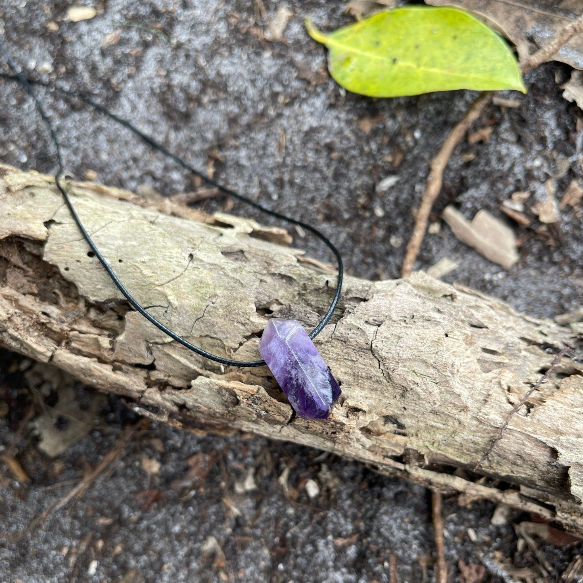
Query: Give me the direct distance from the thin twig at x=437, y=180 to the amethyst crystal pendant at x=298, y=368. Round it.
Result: 4 in
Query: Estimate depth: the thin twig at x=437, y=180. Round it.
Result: 10 in
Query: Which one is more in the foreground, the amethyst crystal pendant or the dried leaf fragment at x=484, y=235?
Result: the amethyst crystal pendant
